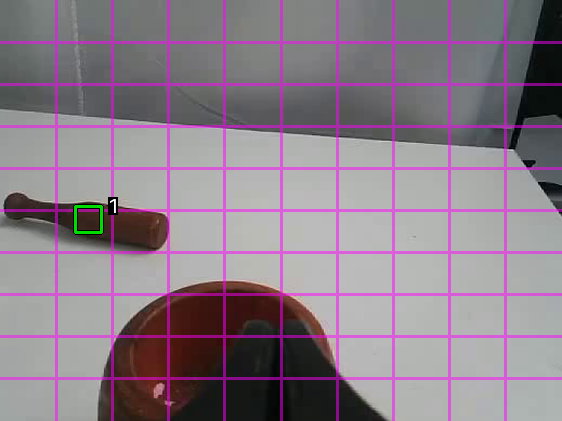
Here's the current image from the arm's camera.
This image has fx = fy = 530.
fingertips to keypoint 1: 37.5 centimetres
